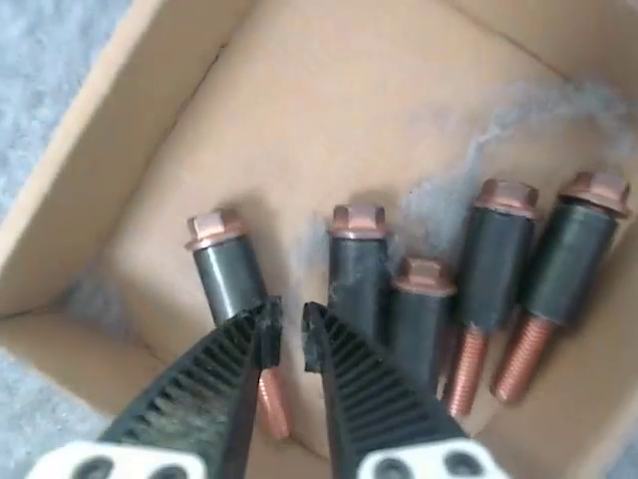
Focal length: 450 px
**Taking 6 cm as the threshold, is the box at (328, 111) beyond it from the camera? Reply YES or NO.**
YES

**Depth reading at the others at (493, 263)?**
12.9 cm

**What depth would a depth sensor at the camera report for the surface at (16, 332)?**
12.0 cm

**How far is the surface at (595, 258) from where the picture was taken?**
12.8 cm

